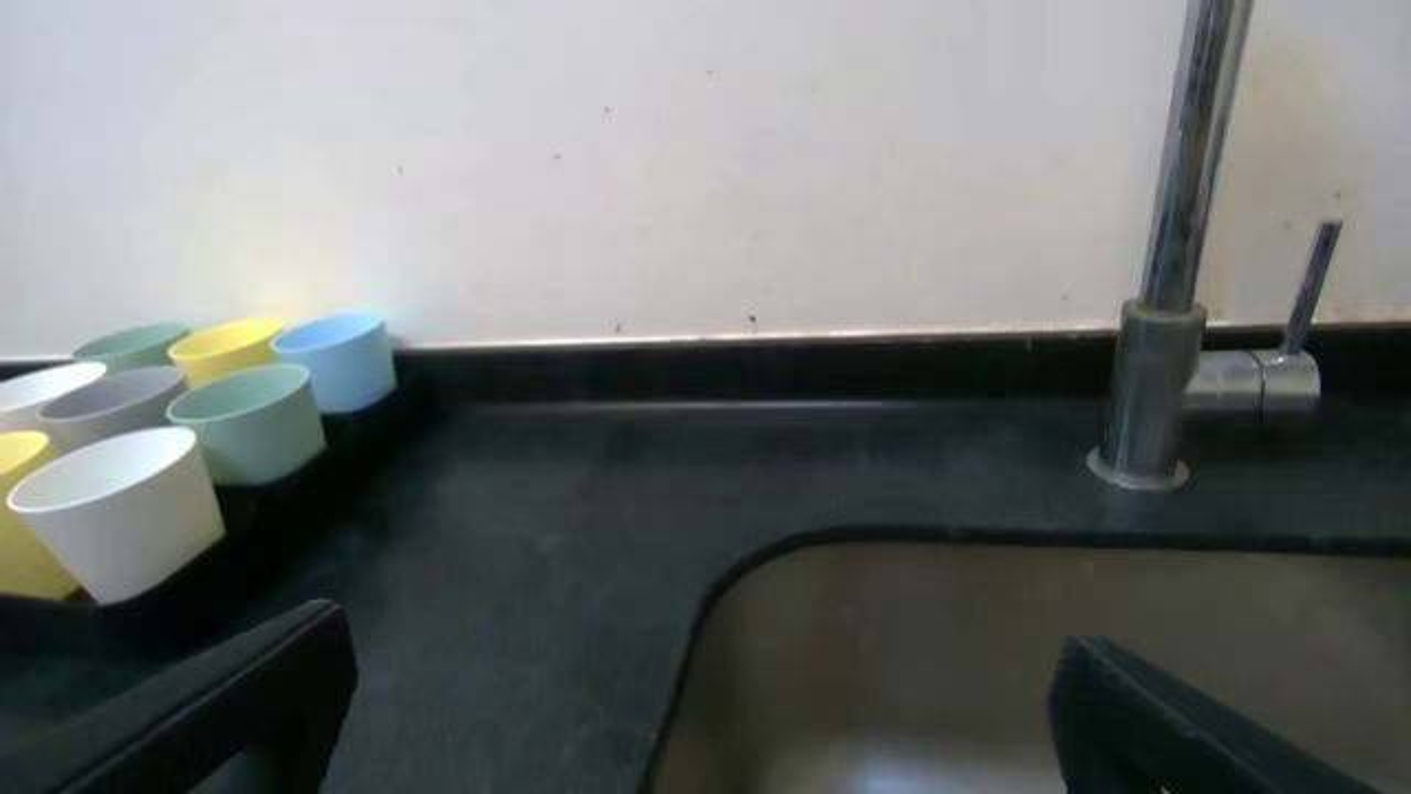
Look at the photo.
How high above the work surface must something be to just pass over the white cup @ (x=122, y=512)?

Its top is 8.7cm up.

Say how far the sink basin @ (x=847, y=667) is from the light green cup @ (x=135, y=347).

~57.5cm

